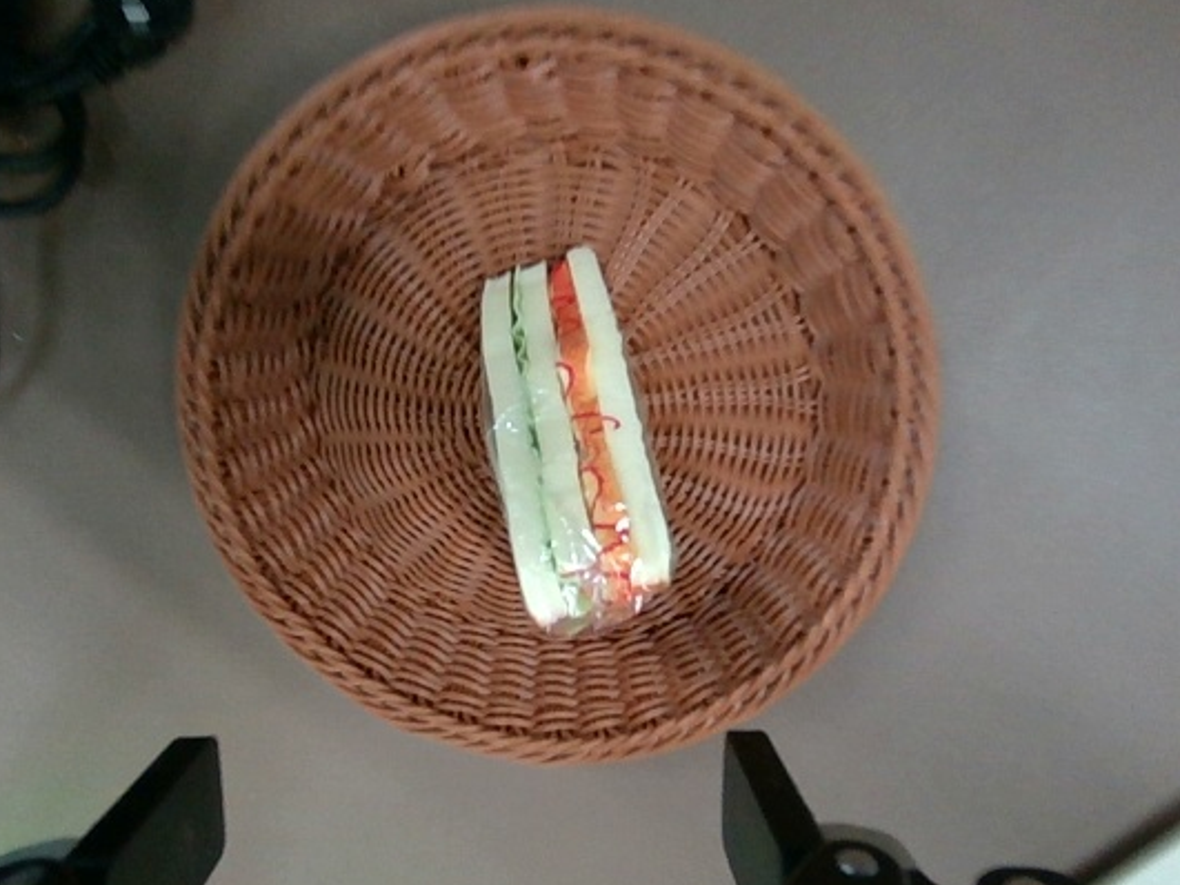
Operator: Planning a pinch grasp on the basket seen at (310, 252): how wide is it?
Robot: 28.9 cm
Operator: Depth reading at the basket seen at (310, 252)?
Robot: 35.1 cm
